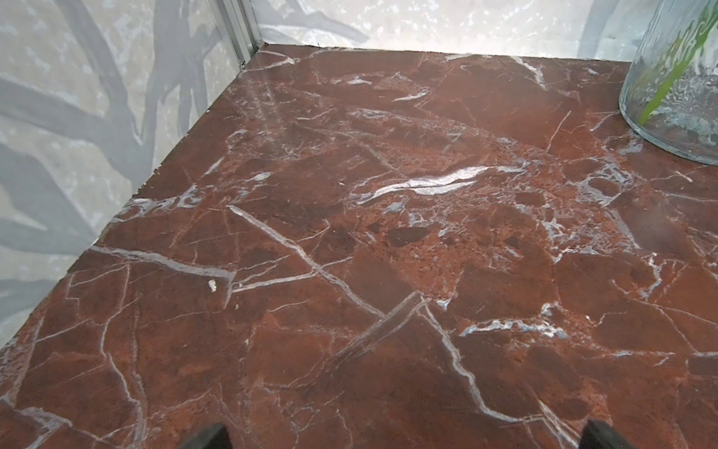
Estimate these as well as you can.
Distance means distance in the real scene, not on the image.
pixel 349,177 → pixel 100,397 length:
19 cm
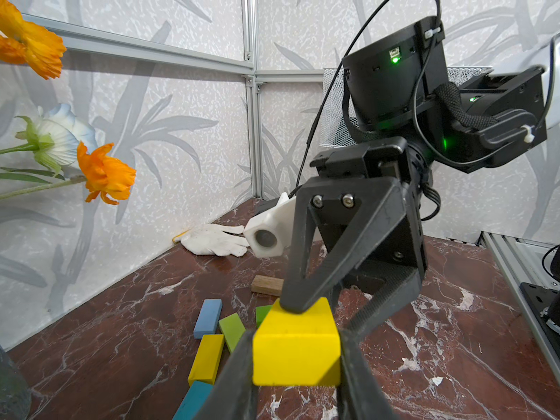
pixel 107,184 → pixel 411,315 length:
46 cm
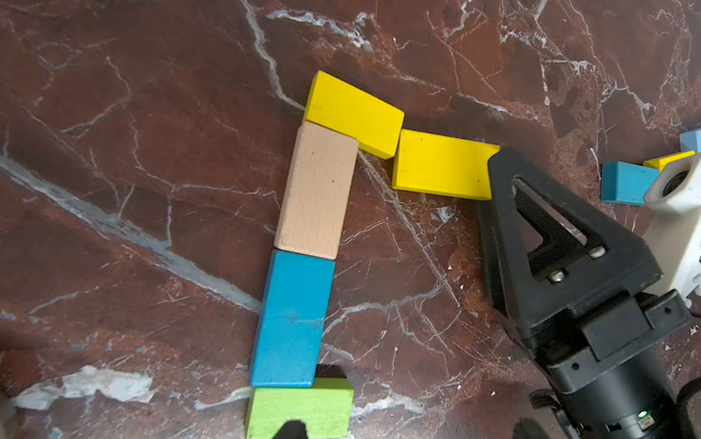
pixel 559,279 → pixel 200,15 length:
20 cm
